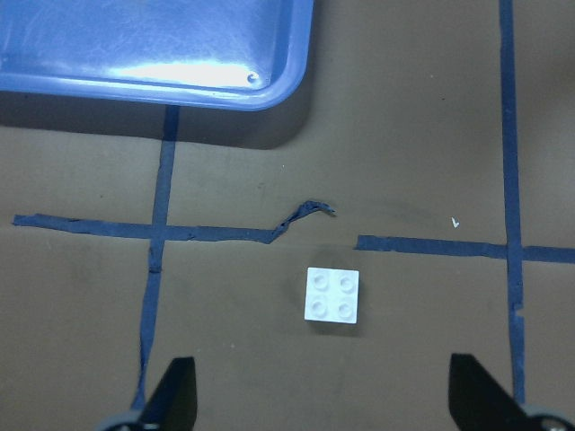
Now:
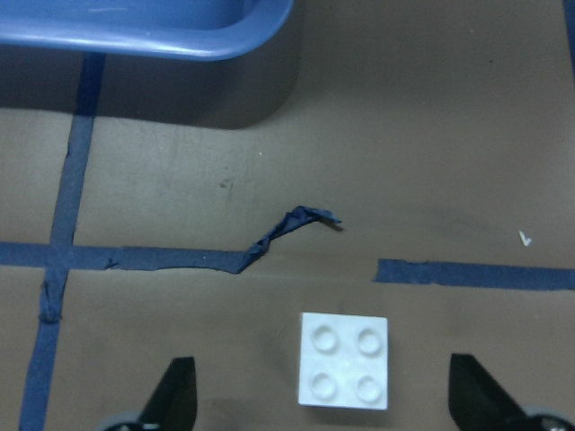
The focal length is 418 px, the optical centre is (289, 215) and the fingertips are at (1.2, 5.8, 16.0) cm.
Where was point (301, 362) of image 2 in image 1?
[306, 295]
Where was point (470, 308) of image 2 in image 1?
[415, 266]
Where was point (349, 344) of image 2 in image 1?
[335, 285]
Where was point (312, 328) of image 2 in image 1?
[313, 276]
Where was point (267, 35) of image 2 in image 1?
[288, 94]
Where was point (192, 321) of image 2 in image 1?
[241, 272]
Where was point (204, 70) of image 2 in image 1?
[248, 115]
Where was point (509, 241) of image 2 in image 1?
[445, 224]
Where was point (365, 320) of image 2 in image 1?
[345, 272]
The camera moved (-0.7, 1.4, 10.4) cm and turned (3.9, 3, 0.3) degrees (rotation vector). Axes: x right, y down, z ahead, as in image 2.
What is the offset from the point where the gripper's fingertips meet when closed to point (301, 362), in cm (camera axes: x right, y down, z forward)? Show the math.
Same point in image 1: (306, 295)
Lens distortion: small
Without the rotation = (306, 295) rotated by (-3.9, -3, -0.3) degrees = (285, 325)
Shift in y = 325 - 362 = -37 px
Pixels from centre = 325 - 215 = 110 px
Depth = (focal length × move down - pixels from centre × move ahead) / shift = (418 × 1.4 - 110 × 10.4) / (-37) = (585.2 - 1144) / (-37) = -558.8 / (-37) = 15.1 cm
Right of the camera = (x - centre x) × depth / focal length = (301 - 289) × 15.1 / 418 = 0.4 cm
Down from the camera = (y - centre y) × depth / focal length = (362 - 215) × 15.1 / 418 = 5.3 cm
From the fingertips = (right, down, depth) - fingertips = (0.4, 5.3, 15.1) - (1.2, 5.8, 16.0) = (-0.8, -0.5, -0.9) cm
Would the fingertips close on that exact spot? yes
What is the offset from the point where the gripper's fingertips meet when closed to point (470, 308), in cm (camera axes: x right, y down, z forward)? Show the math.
Same point in image 1: (415, 266)
Lens distortion: small
Without the rotation = (415, 266) rotated by (-3.9, -3, -0.3) degrees = (393, 294)
Shift in x = 393 - 470 = -77 px
Pixels from centre = 393 - 289 = 104 px
Depth = (focal length × move right - pixels from centre × move ahead) / shift = (418 × (-0.7) - 104 × 10.4) / (-77) = (-292.6 - 1081.6) / (-77) = -1374.2 / (-77) = 17.8 cm
Right of the camera = (x - centre x) × depth / focal length = (470 - 289) × 17.8 / 418 = 7.7 cm
Down from the camera = (y - centre y) × depth / focal length = (308 - 215) × 17.8 / 418 = 4.0 cm
From the fingertips = (right, down, depth) - fingertips = (7.7, 4.0, 17.8) - (1.2, 5.8, 16.0) = (6.5, -1.8, 1.8) cm
Would the fingertips close on that exact spot? no
